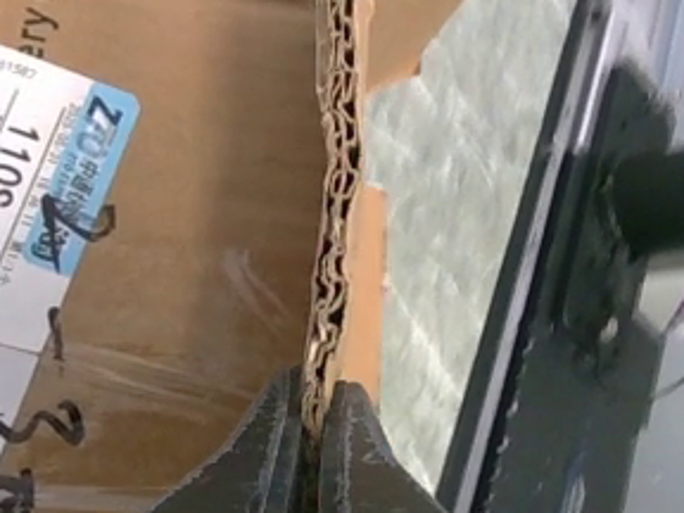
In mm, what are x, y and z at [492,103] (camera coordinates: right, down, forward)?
(84, -85, 522)

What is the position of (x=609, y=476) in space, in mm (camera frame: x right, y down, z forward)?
(157, 129, 540)

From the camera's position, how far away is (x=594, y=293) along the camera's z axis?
1.783 feet

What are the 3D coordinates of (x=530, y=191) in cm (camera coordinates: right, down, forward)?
(10.9, -3.7, 53.5)

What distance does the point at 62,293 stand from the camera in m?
0.17

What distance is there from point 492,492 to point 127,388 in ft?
1.14

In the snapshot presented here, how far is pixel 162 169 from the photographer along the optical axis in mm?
182

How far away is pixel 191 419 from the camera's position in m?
0.16

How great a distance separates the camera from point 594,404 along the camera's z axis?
0.54 meters

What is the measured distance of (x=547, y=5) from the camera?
1.874 feet

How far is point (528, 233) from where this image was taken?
52.7 centimetres

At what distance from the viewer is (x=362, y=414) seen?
12.4 centimetres

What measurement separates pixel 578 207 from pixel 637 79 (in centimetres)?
12.0

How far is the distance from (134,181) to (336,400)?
0.241 feet

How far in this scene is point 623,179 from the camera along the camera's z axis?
55.5cm
